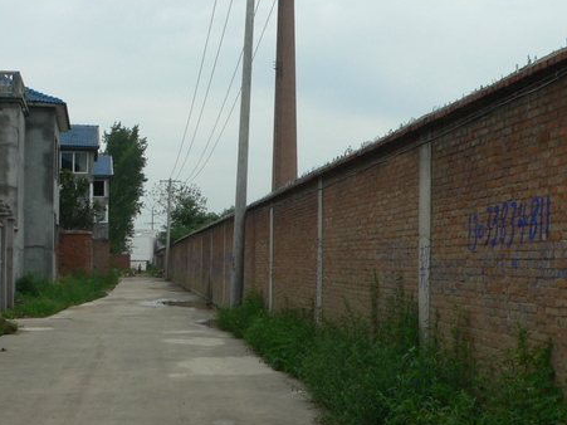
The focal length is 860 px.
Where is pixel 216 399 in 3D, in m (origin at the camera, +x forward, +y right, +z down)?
(9.76, -0.76, 2.14)

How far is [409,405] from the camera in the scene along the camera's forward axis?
6981mm

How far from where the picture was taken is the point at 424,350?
8.14m

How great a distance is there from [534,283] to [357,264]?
17.5 ft

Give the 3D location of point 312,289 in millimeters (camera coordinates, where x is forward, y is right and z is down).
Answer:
(14453, 491, 1311)

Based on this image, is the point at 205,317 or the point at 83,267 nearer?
the point at 205,317

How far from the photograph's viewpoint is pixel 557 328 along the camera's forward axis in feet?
19.3

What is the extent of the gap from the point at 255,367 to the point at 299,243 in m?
3.73

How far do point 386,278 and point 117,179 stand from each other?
223ft

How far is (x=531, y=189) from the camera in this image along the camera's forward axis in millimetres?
6404

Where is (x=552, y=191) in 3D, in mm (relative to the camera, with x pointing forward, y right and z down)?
(6061, 1931, -151)

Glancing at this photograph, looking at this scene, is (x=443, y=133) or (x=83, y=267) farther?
(x=83, y=267)

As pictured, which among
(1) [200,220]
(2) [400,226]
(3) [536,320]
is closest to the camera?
(3) [536,320]

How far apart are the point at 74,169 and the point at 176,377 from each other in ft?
163

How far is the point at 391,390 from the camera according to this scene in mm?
7339

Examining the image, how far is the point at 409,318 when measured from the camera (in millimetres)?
8940

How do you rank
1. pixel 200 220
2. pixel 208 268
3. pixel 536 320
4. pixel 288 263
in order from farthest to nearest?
pixel 200 220, pixel 208 268, pixel 288 263, pixel 536 320

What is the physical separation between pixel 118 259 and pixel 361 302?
6839cm

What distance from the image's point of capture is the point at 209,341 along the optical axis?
16610 mm

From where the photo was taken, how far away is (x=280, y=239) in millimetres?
17784

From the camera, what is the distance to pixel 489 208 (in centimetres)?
716

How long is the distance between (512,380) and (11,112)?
75.0 ft

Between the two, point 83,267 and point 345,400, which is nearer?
point 345,400
